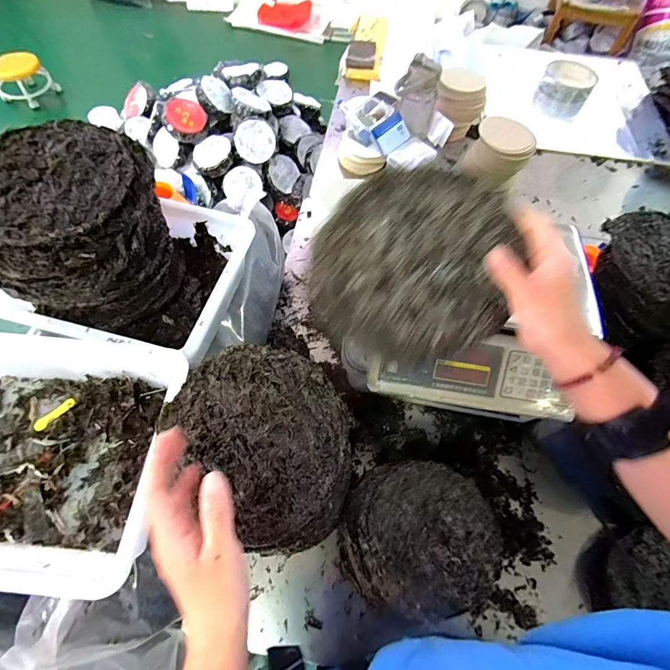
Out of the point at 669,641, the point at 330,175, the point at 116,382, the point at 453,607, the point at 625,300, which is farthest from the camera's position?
the point at 330,175

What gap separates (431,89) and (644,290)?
2.577 ft

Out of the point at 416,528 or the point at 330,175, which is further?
the point at 330,175

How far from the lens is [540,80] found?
1294 mm

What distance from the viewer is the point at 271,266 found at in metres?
0.79

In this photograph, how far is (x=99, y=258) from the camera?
0.47 m

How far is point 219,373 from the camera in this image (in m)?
0.43

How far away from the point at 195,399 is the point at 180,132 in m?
1.34

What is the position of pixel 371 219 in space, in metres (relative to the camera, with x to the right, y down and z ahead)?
(0.036, -0.114, 0.368)

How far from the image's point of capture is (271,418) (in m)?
0.41

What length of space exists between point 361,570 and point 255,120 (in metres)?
1.45

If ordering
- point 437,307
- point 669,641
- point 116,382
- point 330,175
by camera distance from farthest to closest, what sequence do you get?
point 330,175, point 116,382, point 437,307, point 669,641

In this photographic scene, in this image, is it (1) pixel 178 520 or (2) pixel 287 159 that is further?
(2) pixel 287 159

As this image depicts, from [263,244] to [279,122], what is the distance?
1.09m

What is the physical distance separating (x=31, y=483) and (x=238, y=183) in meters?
1.28

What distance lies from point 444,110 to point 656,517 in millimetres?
1157

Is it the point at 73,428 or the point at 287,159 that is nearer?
the point at 73,428

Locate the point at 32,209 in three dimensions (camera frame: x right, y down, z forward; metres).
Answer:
(-0.357, -0.148, 0.440)

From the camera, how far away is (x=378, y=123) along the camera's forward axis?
100.6 cm

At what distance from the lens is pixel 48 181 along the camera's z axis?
45.7cm

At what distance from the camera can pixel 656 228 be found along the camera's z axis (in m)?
0.65

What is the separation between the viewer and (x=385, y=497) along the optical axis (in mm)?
557

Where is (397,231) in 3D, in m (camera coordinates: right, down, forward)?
(0.062, -0.103, 0.370)
